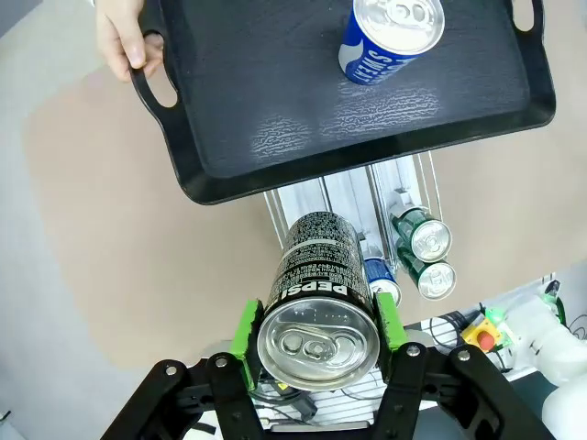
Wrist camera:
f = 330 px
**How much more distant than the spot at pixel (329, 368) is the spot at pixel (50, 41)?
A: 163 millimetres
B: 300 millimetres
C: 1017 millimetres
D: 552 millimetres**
B

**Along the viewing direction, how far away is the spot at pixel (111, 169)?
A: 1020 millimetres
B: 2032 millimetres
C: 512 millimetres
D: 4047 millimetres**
C

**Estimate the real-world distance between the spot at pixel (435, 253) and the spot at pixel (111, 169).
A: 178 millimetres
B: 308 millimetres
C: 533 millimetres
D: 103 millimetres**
C

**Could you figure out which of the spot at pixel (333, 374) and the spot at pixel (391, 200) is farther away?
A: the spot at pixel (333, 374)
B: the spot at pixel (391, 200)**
B

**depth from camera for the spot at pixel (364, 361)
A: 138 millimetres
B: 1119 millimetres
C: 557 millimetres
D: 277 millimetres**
A

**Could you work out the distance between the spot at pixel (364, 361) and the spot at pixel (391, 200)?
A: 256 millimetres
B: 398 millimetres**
B

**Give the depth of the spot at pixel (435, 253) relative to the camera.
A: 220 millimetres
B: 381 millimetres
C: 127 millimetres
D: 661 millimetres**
B

